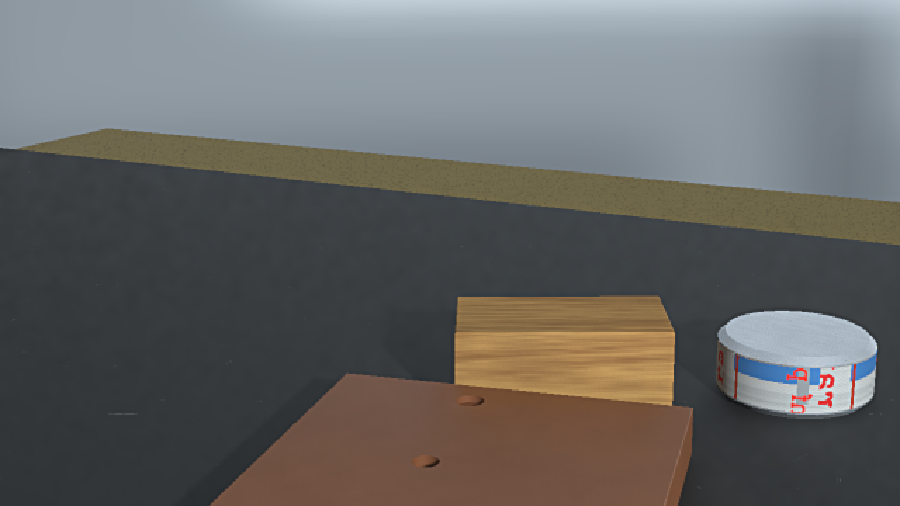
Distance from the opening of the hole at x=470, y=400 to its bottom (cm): 0.4
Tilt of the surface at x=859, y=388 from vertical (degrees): 0
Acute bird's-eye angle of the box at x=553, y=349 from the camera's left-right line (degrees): 2
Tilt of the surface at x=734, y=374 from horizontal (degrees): 90
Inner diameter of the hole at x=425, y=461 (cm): 1.3
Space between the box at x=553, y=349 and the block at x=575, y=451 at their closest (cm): 0.8
